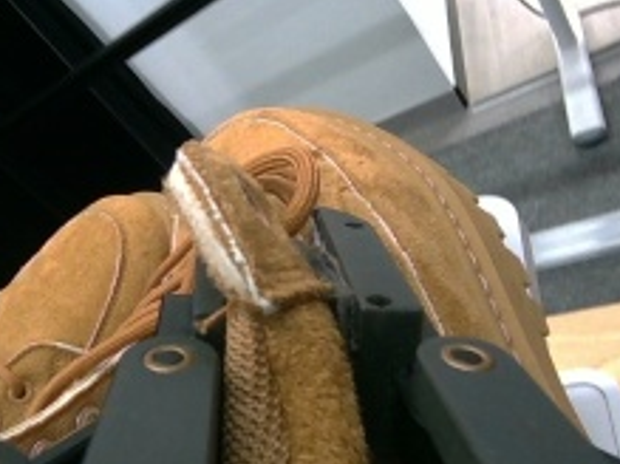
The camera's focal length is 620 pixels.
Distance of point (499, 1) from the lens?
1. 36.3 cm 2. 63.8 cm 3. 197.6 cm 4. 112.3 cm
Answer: 3
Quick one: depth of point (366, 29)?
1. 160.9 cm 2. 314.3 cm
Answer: 1
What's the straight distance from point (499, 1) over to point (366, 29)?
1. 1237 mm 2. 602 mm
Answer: 2
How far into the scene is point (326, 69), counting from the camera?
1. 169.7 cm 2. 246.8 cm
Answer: 1
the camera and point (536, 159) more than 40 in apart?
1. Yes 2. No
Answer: 1
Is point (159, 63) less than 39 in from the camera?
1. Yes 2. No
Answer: 2
